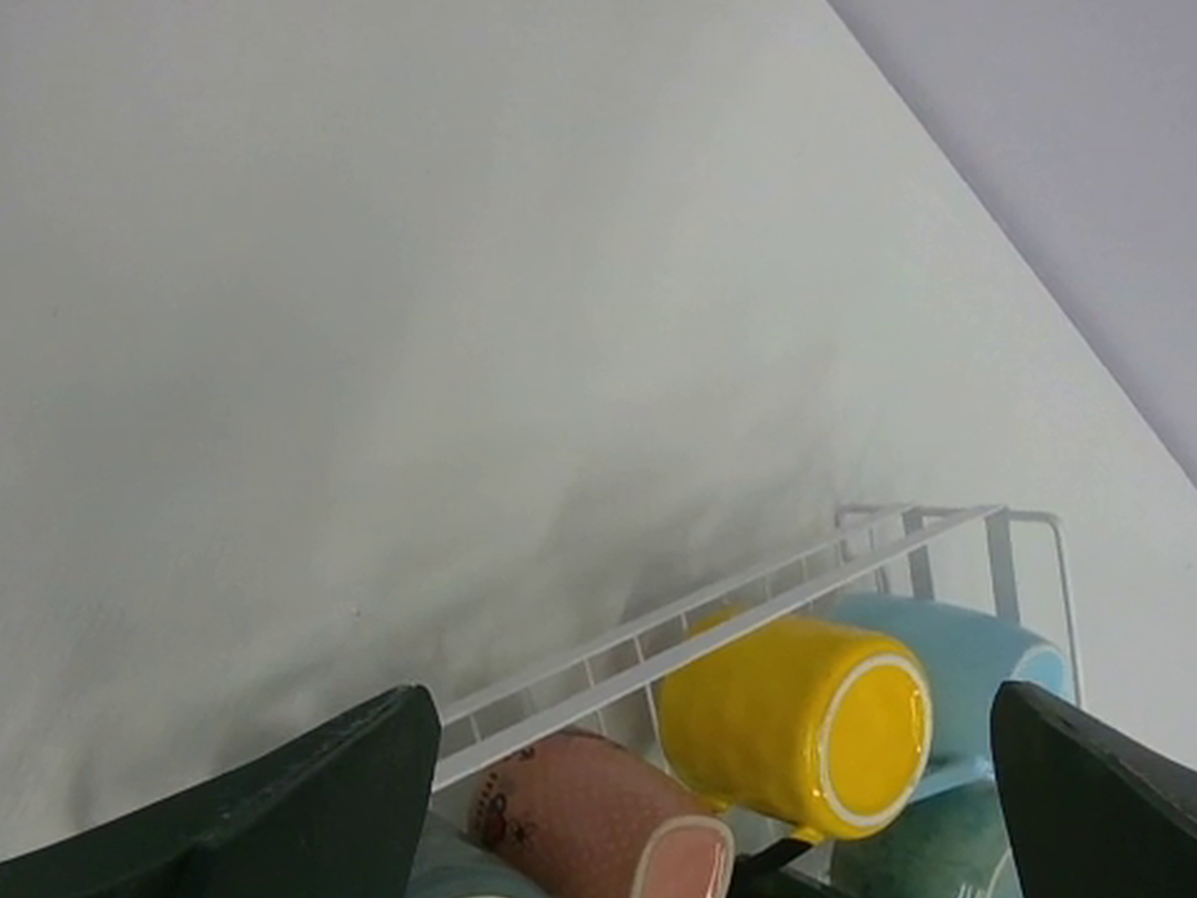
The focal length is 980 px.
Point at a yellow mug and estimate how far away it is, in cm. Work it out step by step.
Location: (799, 724)
Edges: (759, 810), (835, 623)
Apparent size = √((835 − 759)² + (810 − 623)²) = 202 px
Actual size ≈ 8.0 cm
Distance = focal length × actual size / apparent size = 980 × 8.0 / 202 = 38.8 cm
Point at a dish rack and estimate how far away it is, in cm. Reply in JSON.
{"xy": [958, 555], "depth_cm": 62.8}
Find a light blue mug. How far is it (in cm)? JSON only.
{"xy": [971, 654], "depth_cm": 42.0}
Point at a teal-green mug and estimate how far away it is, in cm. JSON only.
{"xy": [936, 874], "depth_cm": 44.8}
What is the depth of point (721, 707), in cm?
38.9
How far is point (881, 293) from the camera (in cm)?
55.8
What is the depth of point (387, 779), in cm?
12.9
